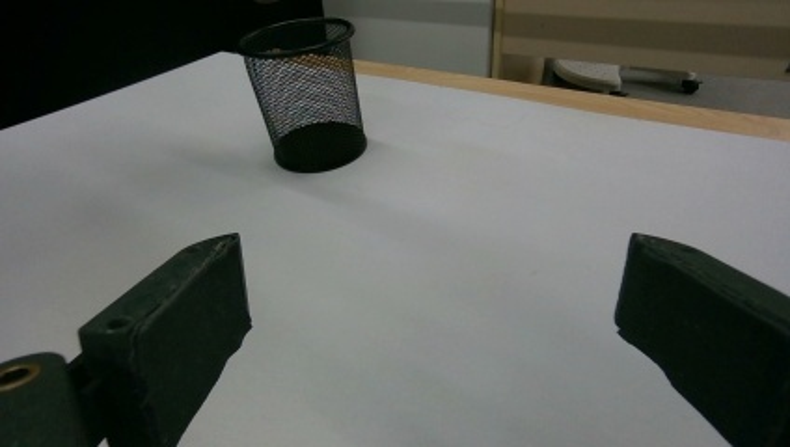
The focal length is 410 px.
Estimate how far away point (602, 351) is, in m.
0.19
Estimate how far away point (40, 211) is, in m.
0.32
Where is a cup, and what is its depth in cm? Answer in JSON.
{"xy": [302, 92], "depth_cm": 29.4}
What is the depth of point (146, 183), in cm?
34.3
